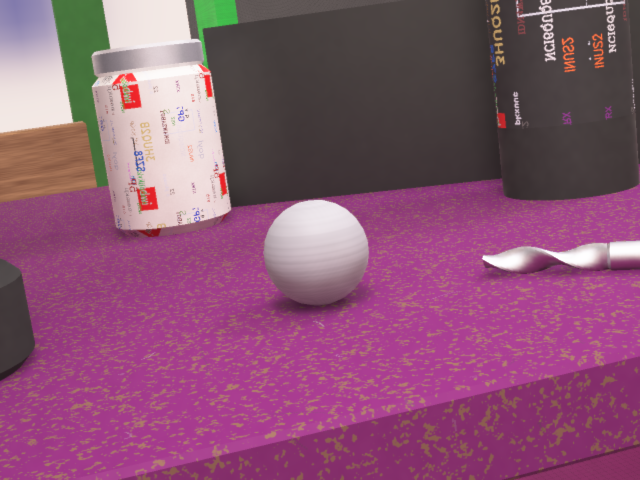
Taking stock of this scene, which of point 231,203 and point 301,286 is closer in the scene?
point 301,286

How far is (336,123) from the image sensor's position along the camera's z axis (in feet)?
2.04

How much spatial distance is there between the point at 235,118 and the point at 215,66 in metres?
0.04

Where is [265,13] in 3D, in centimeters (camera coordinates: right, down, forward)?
(-29.5, -122.8, 512.5)

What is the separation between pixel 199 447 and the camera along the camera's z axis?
0.784ft

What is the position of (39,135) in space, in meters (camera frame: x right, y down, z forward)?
(-0.625, -0.233, 2.108)

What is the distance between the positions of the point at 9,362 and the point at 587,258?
0.21 meters

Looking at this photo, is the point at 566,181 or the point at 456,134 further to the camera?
the point at 456,134

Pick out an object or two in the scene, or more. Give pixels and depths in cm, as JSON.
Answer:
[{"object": "jar", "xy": [160, 138], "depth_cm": 54.7}]

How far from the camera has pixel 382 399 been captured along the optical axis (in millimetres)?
255

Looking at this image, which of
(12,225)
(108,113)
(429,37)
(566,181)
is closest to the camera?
(566,181)

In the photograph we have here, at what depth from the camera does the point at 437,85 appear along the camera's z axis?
607 mm

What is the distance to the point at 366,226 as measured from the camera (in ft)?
1.67

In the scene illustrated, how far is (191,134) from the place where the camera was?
0.55m

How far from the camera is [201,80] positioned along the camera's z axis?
0.56 meters

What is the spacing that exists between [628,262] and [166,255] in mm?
248

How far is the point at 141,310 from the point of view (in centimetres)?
38.9

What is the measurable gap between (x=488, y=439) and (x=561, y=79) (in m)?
0.29
